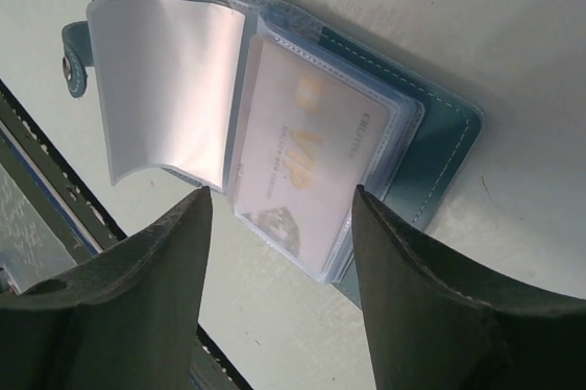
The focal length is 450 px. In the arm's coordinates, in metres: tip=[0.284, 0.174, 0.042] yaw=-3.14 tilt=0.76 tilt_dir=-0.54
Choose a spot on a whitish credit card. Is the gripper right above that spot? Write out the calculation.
Whitish credit card: pixel (316, 123)
Going straight down, the gripper lands at: (312, 174)
Offset right in the image: about 0.001 m
Offset up in the image: about 0.021 m
Image right, in the arm's axes = (cos(yaw), sin(yaw)) = (cos(-3.14), sin(-3.14)) = (-1.000, -0.002)
Image up, in the arm's axes = (-sin(yaw), cos(yaw)) = (0.002, -1.000)
Move = offset right * image right + offset up * image up = 0.001 * (-1.000, -0.002) + 0.021 * (0.002, -1.000) = (-0.001, -0.021) m
New position = tip + move = (0.284, 0.174) + (-0.001, -0.021) = (0.283, 0.153) m
Distance to move = sqrt((-0.001)^2 + (-0.021)^2) = 0.021 m
Lined up (within 0.02 m)? 0.021 >= 0.02, so no
